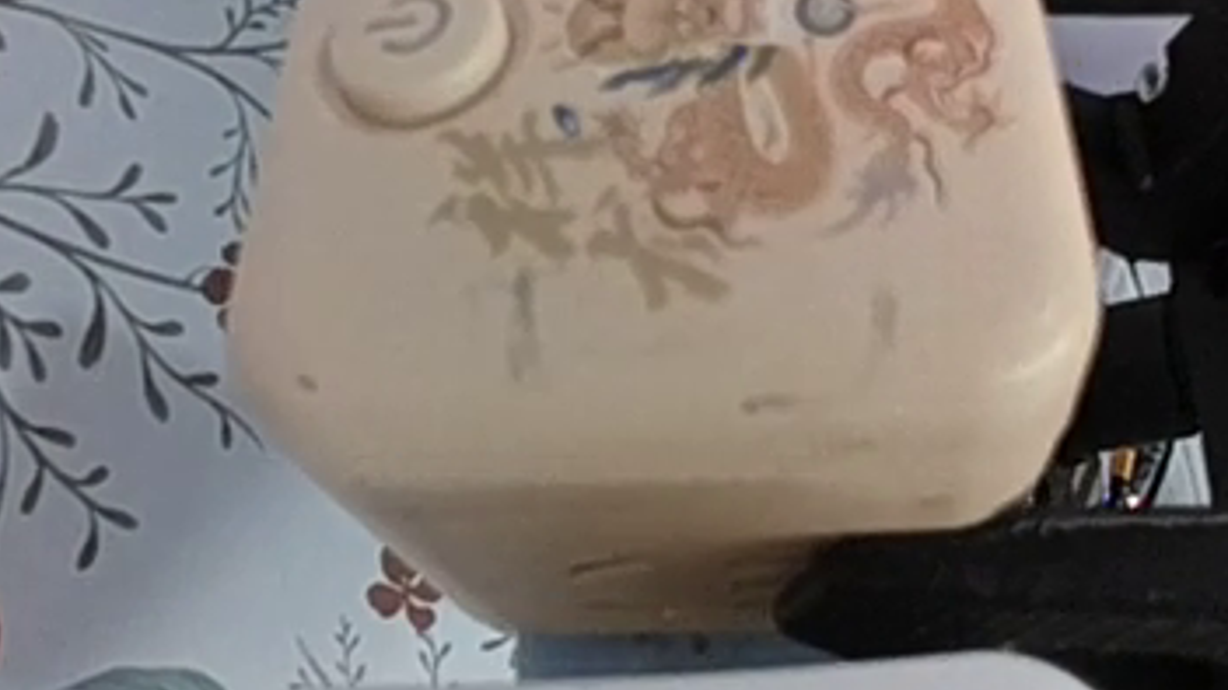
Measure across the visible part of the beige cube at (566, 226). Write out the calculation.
True size ≈ 5.6 cm
Endpoints: (243, 252), (1080, 187)
Apparent size = √((1080 − 243)² + (252 − 187)²) = 840 px
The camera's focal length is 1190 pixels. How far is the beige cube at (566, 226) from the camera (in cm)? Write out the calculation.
Distance = focal length × true size / apparent size = 1190 × 5.6 / 840 = 7.9 cm
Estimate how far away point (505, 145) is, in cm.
7.7
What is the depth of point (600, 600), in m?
0.097
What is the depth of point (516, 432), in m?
0.073
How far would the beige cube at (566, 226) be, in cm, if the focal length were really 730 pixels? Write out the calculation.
Distance = focal length × true size / apparent size = 730 × 5.6 / 840 = 4.9 cm
